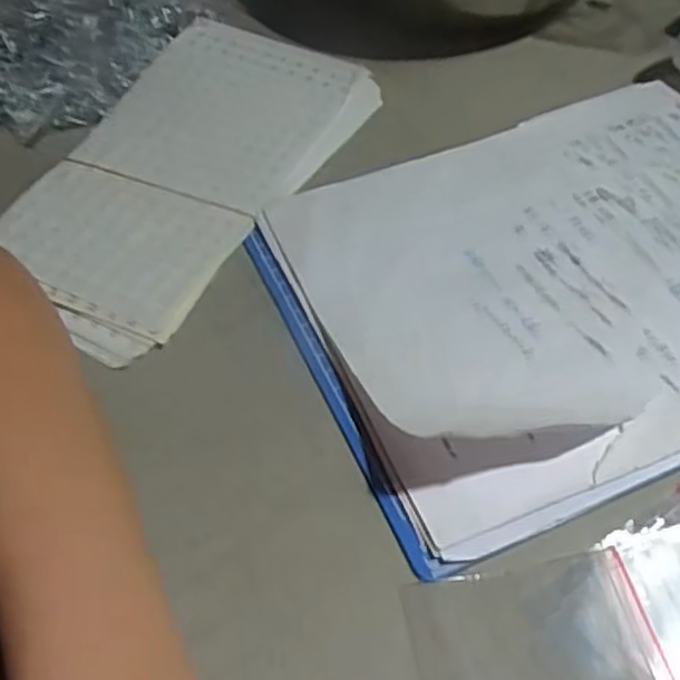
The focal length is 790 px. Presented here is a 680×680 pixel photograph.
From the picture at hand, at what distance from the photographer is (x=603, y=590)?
0.292m

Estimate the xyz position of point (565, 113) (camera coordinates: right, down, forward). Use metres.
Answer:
(0.137, -0.137, 0.484)

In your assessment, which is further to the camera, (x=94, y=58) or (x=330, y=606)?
(x=94, y=58)

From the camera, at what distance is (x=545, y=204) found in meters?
0.428

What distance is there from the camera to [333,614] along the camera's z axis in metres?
0.300

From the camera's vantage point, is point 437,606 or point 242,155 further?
point 242,155

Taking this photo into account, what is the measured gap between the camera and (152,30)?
0.563 meters

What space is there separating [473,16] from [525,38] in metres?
0.039

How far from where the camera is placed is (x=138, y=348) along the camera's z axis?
1.258 ft

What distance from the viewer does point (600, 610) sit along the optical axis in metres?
0.289

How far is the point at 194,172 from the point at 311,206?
0.252 feet

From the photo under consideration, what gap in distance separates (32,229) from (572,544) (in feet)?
1.064

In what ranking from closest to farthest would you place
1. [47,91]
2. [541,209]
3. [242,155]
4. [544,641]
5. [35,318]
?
[544,641], [35,318], [541,209], [242,155], [47,91]

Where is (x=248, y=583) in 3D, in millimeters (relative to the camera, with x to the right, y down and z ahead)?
(-37, 97, 311)

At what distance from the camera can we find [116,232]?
431 mm

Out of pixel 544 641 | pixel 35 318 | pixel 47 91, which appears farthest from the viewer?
pixel 47 91

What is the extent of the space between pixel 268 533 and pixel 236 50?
0.361m

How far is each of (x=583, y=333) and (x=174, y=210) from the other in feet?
0.738

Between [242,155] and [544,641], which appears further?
[242,155]

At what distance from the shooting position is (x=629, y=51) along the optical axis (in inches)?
20.86

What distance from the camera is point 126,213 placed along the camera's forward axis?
44.0 cm

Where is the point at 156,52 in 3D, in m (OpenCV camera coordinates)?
(-0.127, -0.199, 0.551)
